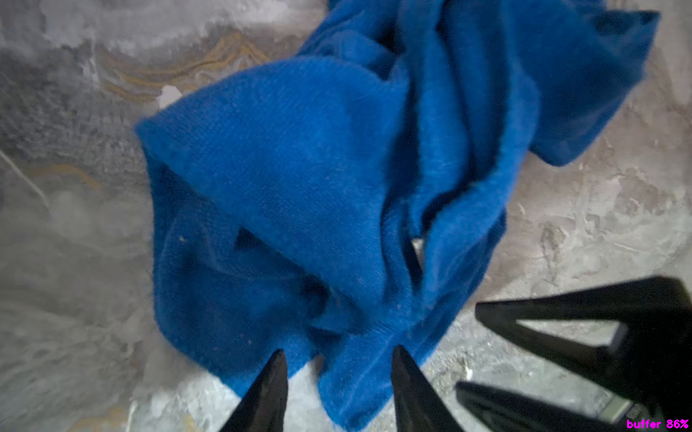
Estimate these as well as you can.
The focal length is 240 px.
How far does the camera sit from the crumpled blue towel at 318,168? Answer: 3.1 inches.
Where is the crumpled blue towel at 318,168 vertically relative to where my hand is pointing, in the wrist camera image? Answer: Up by 2.6 inches.
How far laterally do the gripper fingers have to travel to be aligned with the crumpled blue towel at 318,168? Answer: Left by 0.2 inches.
